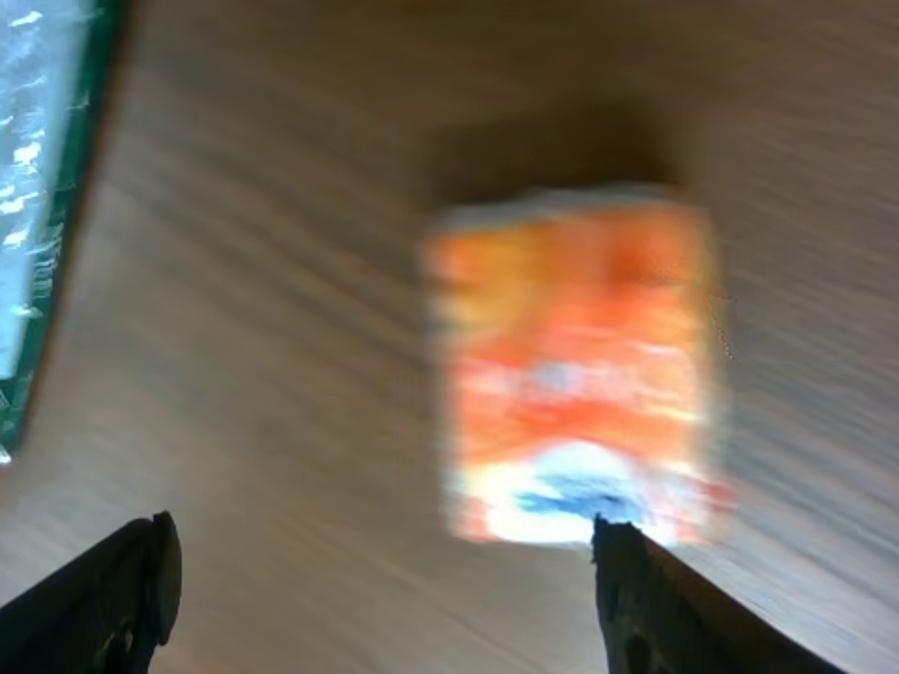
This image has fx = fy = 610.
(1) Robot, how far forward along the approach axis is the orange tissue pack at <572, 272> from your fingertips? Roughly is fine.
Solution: approx. 4 centimeters
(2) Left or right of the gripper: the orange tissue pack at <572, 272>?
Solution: right
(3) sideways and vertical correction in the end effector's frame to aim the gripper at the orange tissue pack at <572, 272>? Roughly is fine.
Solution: 4 centimeters right / 3 centimeters up
